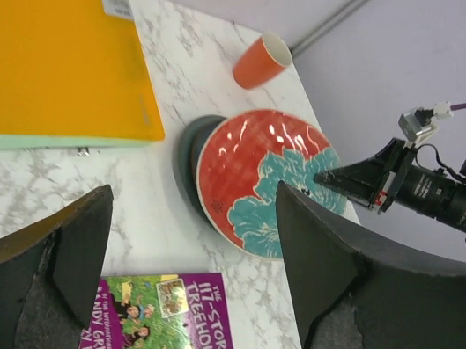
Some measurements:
[request] After mirroring the image left-to-right, which would appear higher, the purple book or the orange mug?
1. the orange mug
2. the purple book
[reply] 1. the orange mug
[request] If you trim the photo inward from its right edge, which gets cut off first, the orange mug or the orange folder?
1. the orange mug
2. the orange folder
[reply] 1. the orange mug
[request] If a ripple spread out evenly in all directions from the camera, which object would it pass first, the orange mug or the purple book?
1. the orange mug
2. the purple book
[reply] 2. the purple book
[request] Would the orange folder slide through a gap that the orange mug only barely fits through?
1. yes
2. no
[reply] 2. no
[request] Which sits closer to the frame's left border: the orange mug or the orange folder?
1. the orange mug
2. the orange folder
[reply] 2. the orange folder
[request] If a hook dragged the purple book horizontally until it lined up with the picture's centre, would it move right or left?
1. left
2. right
[reply] 2. right
